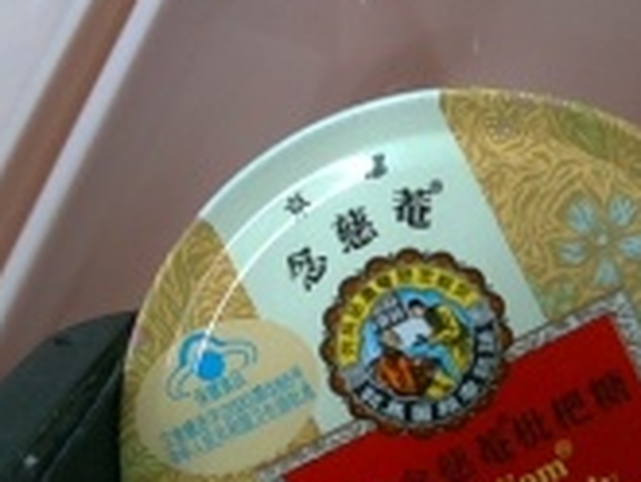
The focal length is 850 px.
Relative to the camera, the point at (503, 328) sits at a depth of 3 inches.
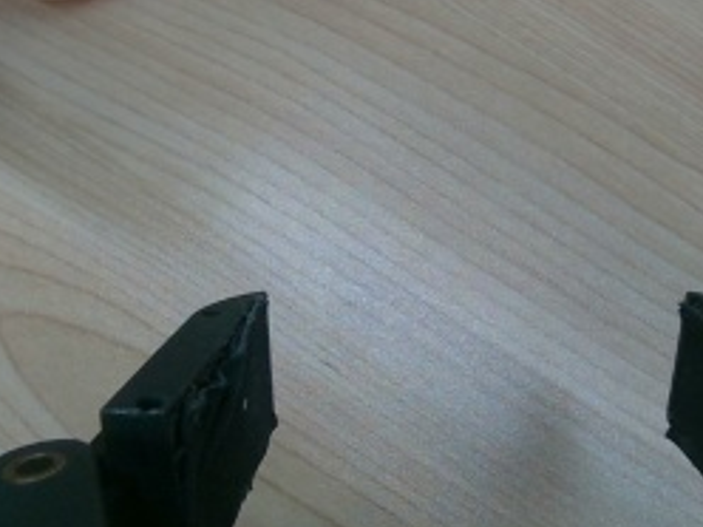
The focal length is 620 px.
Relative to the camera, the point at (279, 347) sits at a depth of 6 inches.
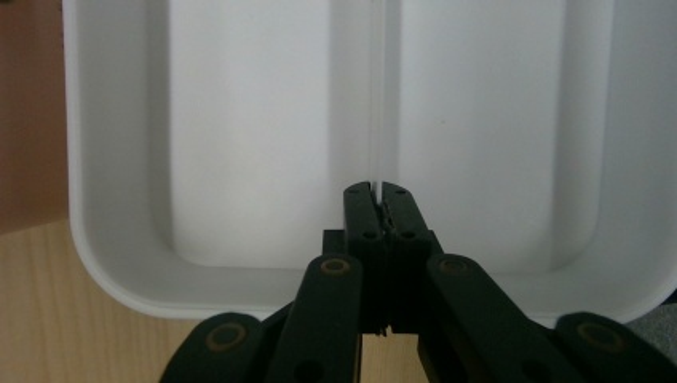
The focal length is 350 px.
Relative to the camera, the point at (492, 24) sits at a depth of 7 inches.
